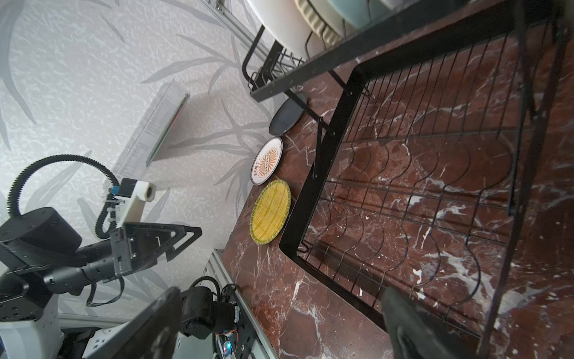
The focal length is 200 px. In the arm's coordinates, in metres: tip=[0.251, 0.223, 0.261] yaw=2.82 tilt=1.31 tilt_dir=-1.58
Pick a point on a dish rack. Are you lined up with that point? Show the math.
Dish rack: pixel (407, 217)
Going straight down, the gripper lands at: (454, 337)
Error right in the image ≈ 0.004 m
Error up in the image ≈ 0.139 m
Image right, in the arm's axes = (cos(yaw), sin(yaw)) = (cos(2.82), sin(2.82)) = (-0.949, 0.316)
Image up, in the arm's axes = (-sin(yaw), cos(yaw)) = (-0.316, -0.949)
Move = error right · image right + error up · image up = 0.004 · (-0.949, 0.316) + 0.139 · (-0.316, -0.949) = (-0.048, -0.131) m
Target = tip + move = (0.251, 0.223) + (-0.048, -0.131) = (0.203, 0.092) m
Length of the move = √((-0.048)² + (-0.131)²) = 0.140 m
Lined up (within 0.02 m)? 0.140 ≥ 0.02, so no
